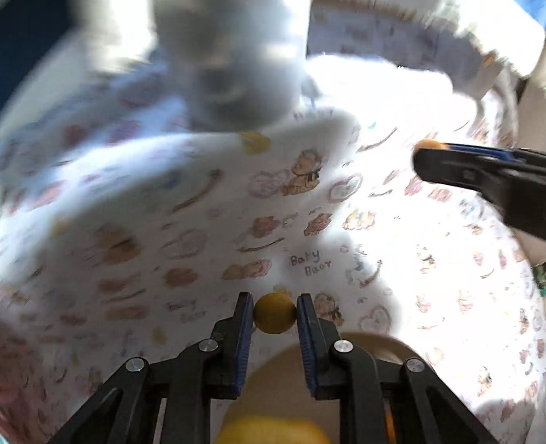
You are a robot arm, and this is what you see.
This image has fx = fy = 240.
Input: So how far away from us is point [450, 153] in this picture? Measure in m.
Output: 0.09 m
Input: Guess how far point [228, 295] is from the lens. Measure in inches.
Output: 9 in
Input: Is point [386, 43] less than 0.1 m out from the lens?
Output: No
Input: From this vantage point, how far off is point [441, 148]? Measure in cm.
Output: 10 cm
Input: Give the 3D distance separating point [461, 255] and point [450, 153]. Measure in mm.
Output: 215 mm
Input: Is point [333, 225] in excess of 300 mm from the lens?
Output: No
